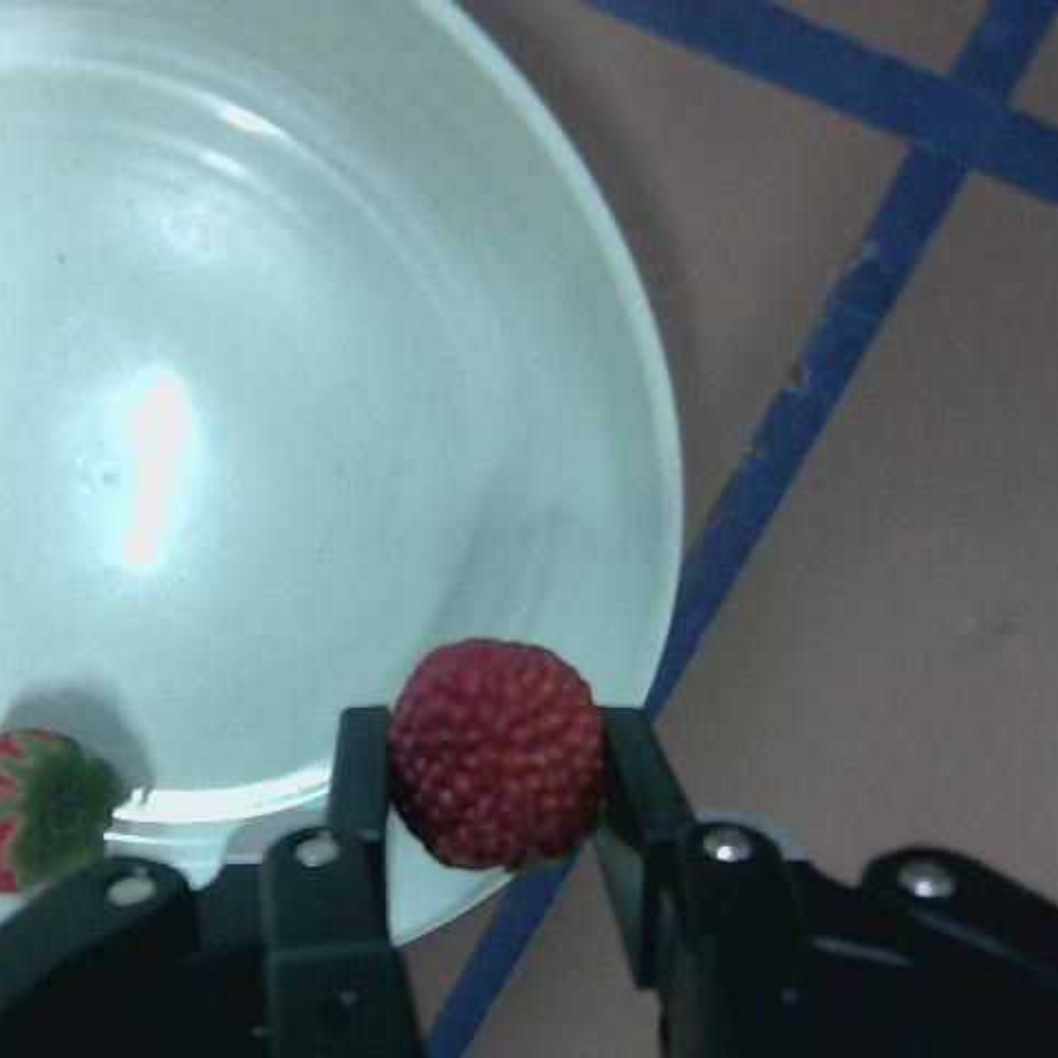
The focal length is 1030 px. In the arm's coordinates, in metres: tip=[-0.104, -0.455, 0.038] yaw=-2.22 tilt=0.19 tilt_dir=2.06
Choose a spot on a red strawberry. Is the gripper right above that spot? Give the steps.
Red strawberry: at (499, 750)
Spot straight below the gripper: (502, 660)
Gap right in the image: about 0.001 m
Gap up in the image: about 0.022 m, ignoring height (the point only appears below the landing spot because of the viewpoint)
Image right, in the arm's axes = (cos(yaw), sin(yaw)) = (cos(-2.22), sin(-2.22)) = (-0.605, -0.797)
Image up, in the arm's axes = (-sin(yaw), cos(yaw)) = (0.797, -0.605)
Move = gap right * image right + gap up * image up = 0.001 * (-0.605, -0.797) + 0.022 * (0.797, -0.605) = (0.017, -0.014) m
New position = tip + move = (-0.104, -0.455) + (0.017, -0.014) = (-0.087, -0.469) m
Length of the move = sqrt(0.017^2 + (-0.014)^2) = 0.022 m
Lined up (within 0.02 m)? 0.022 >= 0.02, so no
